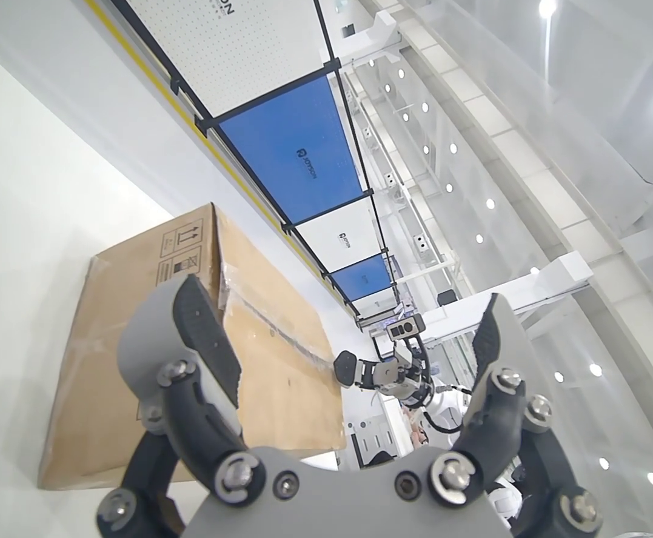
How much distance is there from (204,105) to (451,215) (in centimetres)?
639.5

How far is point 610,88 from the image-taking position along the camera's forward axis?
3.58m

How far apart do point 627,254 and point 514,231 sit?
1834 mm

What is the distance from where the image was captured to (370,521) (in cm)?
5.2

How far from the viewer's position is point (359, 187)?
3.25 meters

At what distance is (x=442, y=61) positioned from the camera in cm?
587.2

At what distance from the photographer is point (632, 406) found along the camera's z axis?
4.02 metres

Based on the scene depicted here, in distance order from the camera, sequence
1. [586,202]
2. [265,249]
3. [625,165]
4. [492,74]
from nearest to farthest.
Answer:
[265,249] < [625,165] < [586,202] < [492,74]

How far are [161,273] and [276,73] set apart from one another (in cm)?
231.0

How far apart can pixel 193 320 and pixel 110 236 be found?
36.9 centimetres

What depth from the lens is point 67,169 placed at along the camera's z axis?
352mm

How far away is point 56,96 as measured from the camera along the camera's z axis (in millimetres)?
1141

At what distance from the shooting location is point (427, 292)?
22.623 ft

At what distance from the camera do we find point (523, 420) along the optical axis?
7.0 cm

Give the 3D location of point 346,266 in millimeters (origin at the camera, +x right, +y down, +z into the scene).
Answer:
(322, -41, 4506)

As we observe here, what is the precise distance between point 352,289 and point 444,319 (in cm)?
230.3

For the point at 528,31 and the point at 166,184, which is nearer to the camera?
the point at 166,184

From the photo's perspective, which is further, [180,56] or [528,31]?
[528,31]

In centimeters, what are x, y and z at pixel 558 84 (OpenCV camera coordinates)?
(368.4, -297.7, 424.8)

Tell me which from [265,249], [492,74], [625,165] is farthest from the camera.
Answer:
[492,74]

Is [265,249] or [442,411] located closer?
[442,411]

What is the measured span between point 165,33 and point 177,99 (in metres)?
0.39

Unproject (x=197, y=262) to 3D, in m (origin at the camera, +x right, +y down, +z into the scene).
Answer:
(-0.118, -0.006, 0.273)
